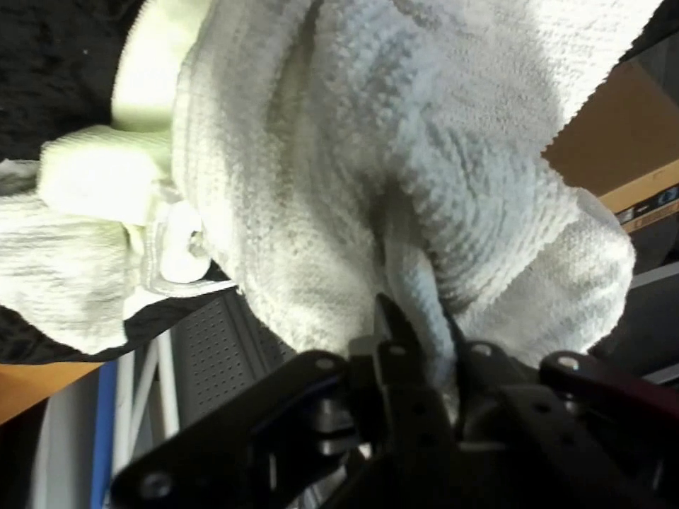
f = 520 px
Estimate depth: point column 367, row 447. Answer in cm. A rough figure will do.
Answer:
Roughly 13 cm.
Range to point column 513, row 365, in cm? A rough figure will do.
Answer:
Roughly 13 cm from the viewpoint.
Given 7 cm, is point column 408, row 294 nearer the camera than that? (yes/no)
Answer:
No.
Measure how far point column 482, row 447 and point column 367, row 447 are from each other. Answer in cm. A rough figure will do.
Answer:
4 cm
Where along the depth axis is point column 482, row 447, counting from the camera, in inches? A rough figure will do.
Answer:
Around 4 in.
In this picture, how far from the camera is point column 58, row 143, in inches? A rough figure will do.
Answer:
Depth: 12 in.
